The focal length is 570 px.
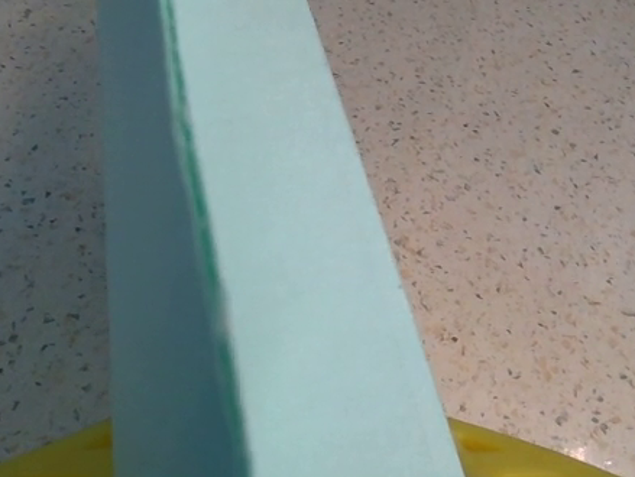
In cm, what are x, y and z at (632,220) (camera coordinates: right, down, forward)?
(13.7, -0.8, 25.1)

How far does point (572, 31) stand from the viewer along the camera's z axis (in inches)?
12.67

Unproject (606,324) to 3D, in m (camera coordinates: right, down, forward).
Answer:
(0.111, 0.033, 0.221)

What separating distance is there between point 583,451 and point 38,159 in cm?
23.5

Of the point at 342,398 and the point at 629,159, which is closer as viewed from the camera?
the point at 342,398

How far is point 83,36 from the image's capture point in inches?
10.77

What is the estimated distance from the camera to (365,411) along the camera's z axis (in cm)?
6.5

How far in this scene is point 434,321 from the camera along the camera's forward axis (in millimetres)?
212

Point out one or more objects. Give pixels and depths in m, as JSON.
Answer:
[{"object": "box", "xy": [256, 258], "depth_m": 0.072}]

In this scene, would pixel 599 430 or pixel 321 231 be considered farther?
pixel 599 430

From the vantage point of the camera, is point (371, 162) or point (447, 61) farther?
point (447, 61)

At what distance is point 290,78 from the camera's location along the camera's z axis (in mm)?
94

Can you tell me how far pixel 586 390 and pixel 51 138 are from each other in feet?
0.77

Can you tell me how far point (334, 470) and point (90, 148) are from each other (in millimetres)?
213

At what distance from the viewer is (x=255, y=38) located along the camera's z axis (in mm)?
97

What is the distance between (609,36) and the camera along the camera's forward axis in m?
0.32

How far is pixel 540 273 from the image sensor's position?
22.9 cm

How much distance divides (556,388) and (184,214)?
0.18 m
